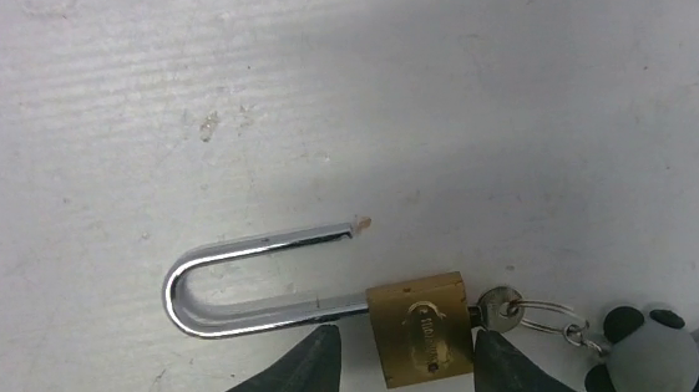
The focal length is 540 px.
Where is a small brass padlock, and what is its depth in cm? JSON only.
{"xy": [418, 309], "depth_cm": 14.8}
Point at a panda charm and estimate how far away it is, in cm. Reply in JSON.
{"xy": [663, 366], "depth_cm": 15.5}
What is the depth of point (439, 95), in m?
0.137
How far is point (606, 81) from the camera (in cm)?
13.9
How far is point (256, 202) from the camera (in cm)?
14.2
